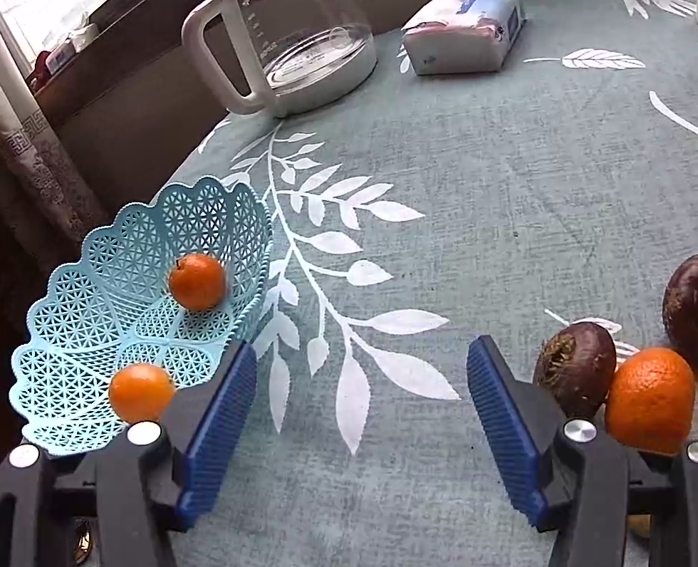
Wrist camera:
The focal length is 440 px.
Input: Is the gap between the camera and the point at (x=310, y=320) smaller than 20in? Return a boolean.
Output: true
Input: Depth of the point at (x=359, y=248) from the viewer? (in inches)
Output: I'd estimate 10.6in.
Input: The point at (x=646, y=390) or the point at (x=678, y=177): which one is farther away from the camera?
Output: The point at (x=678, y=177) is further.
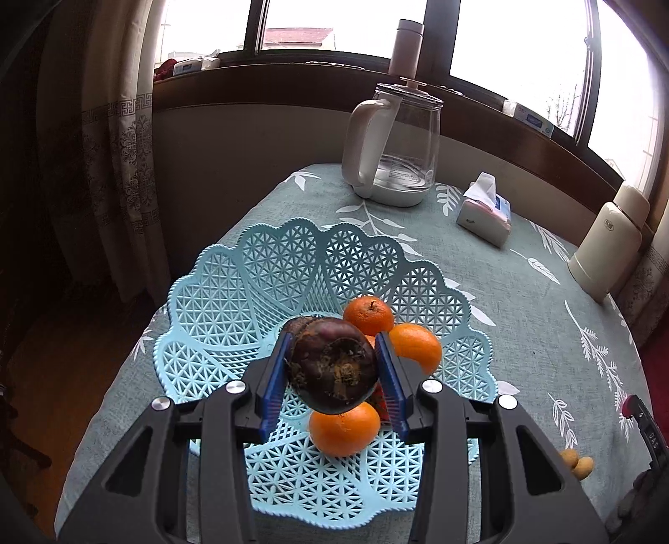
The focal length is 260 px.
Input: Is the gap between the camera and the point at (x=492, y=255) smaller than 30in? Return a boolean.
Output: true
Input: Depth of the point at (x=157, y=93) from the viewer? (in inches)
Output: I'd estimate 20.9in.
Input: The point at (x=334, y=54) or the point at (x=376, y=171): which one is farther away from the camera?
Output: The point at (x=334, y=54) is further.
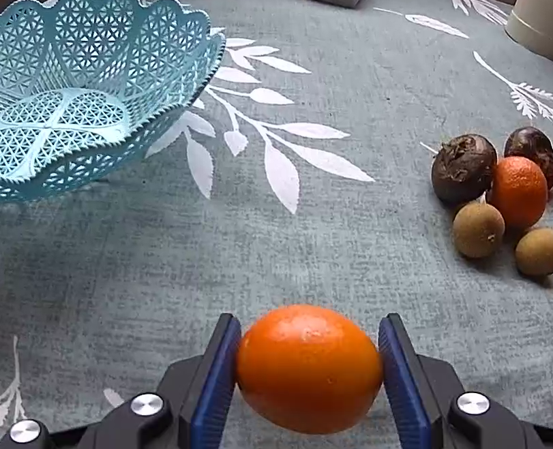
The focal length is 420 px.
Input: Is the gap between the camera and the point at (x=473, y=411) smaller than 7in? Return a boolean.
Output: true
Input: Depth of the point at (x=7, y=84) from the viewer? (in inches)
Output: I'd estimate 9.6in.
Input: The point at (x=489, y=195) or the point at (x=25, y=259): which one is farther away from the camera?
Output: The point at (x=489, y=195) is further.
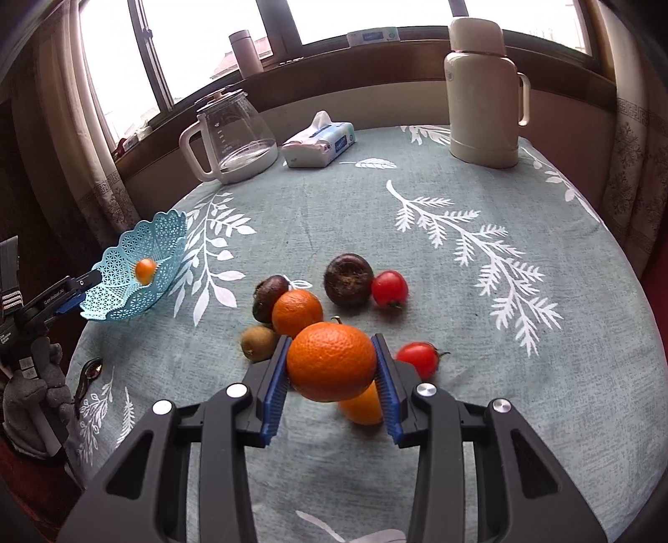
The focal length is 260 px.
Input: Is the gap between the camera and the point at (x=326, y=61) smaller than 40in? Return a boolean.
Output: true
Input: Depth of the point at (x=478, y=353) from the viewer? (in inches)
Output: I'd estimate 6.0in.
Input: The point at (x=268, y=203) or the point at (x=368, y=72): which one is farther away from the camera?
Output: The point at (x=368, y=72) is further.
